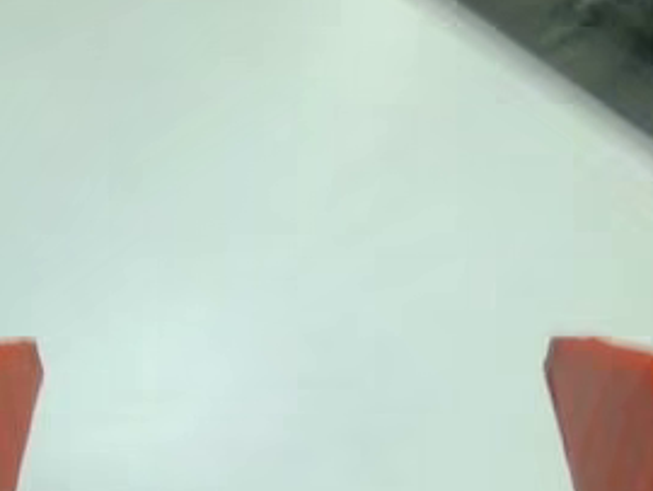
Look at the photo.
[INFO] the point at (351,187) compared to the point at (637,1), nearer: point at (351,187)
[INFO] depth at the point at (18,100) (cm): 36.9
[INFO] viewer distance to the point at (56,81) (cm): 39.1
